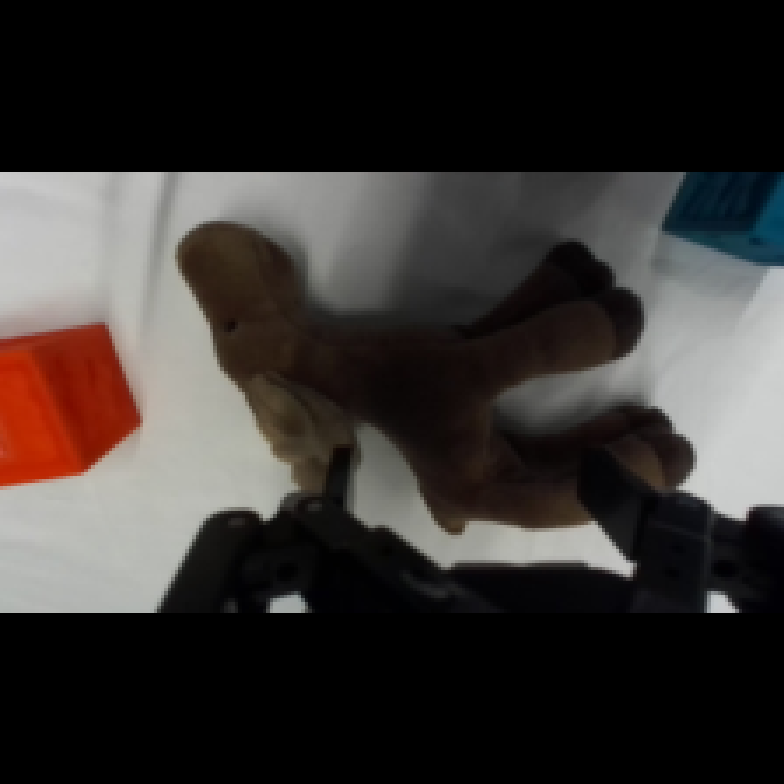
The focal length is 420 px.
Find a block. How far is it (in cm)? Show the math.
Location: (68, 400)
Endpoints: (51, 333), (74, 475)
Apparent size = sqrt((74 - 51)**2 + (475 - 333)**2) = 144 px
Actual size ~ 6.2 cm
Depth = focal length * actual size / apparent size = 420 * 6.2 / 144 = 18.1 cm
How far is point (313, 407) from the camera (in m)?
0.173
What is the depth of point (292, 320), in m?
0.175
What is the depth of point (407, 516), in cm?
25.7
